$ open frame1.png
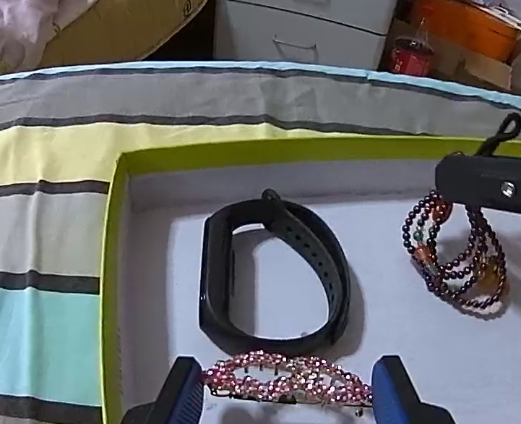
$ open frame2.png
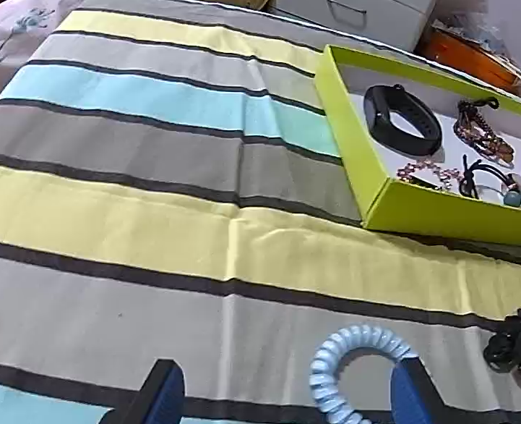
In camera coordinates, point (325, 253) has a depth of 204 mm.
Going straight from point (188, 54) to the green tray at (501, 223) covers 238 mm.
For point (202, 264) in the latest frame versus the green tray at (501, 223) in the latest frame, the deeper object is the green tray at (501, 223) in the latest frame.
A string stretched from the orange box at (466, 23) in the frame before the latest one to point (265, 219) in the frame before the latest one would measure 1052 mm.
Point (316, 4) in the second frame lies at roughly 1023 mm from the camera.
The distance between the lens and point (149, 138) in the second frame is 231 mm.
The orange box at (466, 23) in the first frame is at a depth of 961 mm.
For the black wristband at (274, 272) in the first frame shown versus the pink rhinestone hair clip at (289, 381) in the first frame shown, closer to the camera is the pink rhinestone hair clip.
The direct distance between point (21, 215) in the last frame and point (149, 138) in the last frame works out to 81 mm.
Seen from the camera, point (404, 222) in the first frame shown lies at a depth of 196 mm.
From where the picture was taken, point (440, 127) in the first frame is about 257 mm away.
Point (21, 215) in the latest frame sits 178 mm from the camera.
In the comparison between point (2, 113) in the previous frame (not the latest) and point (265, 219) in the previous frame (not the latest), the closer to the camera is point (265, 219) in the previous frame (not the latest).
